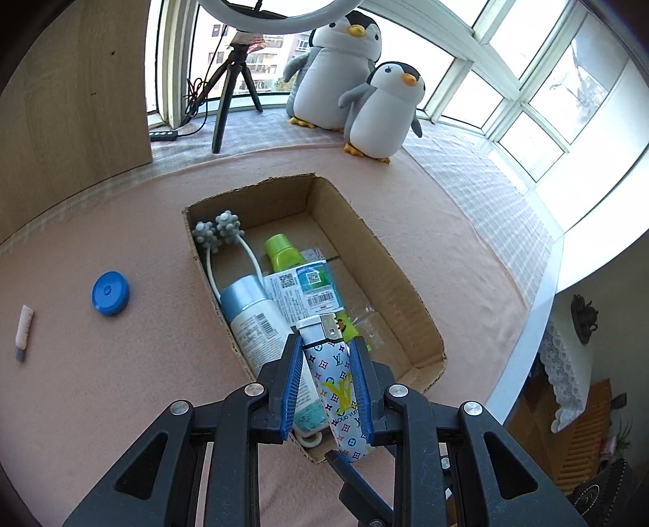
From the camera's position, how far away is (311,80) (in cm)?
38.4

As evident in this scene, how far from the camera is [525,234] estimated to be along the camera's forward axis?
598 mm

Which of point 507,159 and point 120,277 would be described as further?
point 507,159

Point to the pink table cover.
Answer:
(122,385)

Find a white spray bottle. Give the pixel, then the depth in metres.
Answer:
(252, 320), 0.194 metres

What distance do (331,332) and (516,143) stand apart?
5.764 ft

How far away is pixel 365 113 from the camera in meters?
0.380

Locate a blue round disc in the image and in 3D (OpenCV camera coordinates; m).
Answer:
[110, 293], at (-0.230, 0.018, 0.193)

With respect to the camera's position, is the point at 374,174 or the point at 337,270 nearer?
the point at 337,270

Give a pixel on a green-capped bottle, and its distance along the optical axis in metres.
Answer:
(284, 256), 0.257 metres

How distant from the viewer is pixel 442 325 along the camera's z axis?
1.041ft

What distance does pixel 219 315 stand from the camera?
17.7 centimetres

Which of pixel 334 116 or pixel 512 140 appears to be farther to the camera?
pixel 512 140

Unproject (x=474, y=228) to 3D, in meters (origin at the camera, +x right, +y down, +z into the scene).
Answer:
(0.325, -0.104, 0.470)

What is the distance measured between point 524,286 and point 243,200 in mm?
603

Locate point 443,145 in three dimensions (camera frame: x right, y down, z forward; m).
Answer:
(0.401, -0.443, 0.692)

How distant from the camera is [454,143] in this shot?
761 mm

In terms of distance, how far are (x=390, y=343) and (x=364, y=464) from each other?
0.141 metres

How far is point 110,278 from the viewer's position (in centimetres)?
19.9

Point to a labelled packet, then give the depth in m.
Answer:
[308, 290], 0.245 m

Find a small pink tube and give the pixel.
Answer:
[23,333]

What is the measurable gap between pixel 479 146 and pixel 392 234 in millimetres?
999

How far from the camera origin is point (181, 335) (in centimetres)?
21.5
